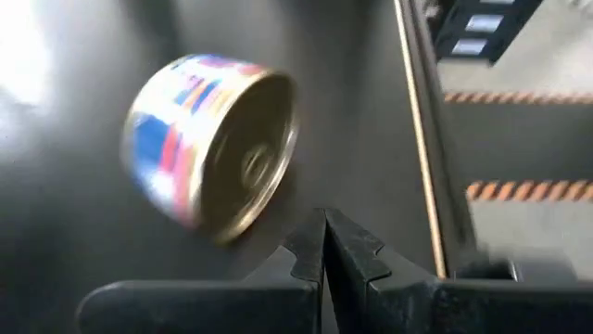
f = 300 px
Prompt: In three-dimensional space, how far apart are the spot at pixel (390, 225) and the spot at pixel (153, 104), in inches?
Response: 5.7 inches

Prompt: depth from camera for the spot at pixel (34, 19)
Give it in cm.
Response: 27.2 centimeters

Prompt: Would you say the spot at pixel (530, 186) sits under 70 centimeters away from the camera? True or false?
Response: False

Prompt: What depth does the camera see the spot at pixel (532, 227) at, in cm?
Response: 105.9 centimeters

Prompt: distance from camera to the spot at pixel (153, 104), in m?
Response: 0.130 meters

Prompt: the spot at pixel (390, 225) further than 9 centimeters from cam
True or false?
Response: True

